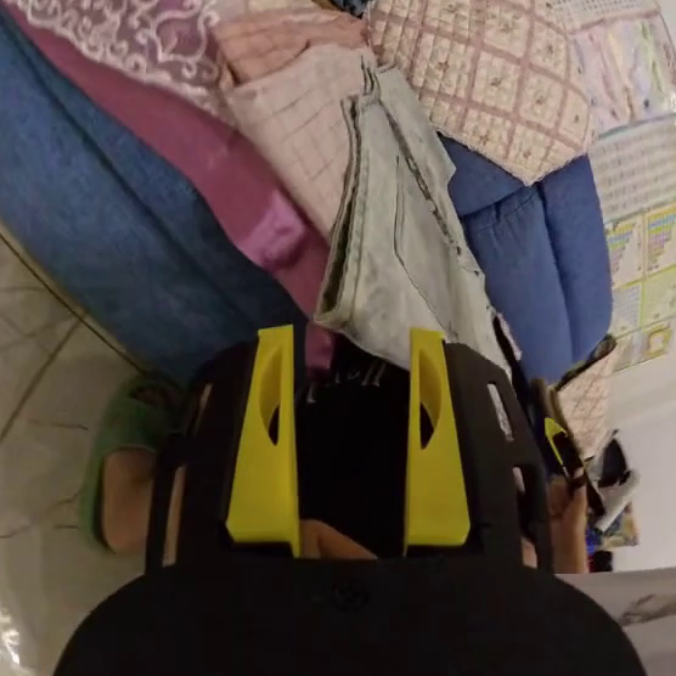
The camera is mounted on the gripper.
Input: Let me know the depth of the point at (x=550, y=73). Reply in plain English.
Output: The camera sees the point at (x=550, y=73) at a depth of 38.3 inches.
Input: What's nearer the camera in this picture, the point at (x=471, y=130) or the point at (x=634, y=218)? Reply in plain English.
Output: Depth-wise, of the point at (x=471, y=130) and the point at (x=634, y=218), the nearer is the point at (x=471, y=130).
Input: Identify the one closer to the camera: the point at (x=584, y=308) or the point at (x=412, y=123). Reply in plain English.
Output: The point at (x=584, y=308) and the point at (x=412, y=123) differ in depth, and the closer of them is the point at (x=412, y=123).
Input: Give me the depth of the point at (x=401, y=37). Reply in plain English.
Output: The z-distance from the camera to the point at (x=401, y=37) is 35.3 inches.
Input: Can you tell how far the point at (x=553, y=366) is from the camera? Reply in plain English.
Output: The camera is separated from the point at (x=553, y=366) by 79.8 inches.
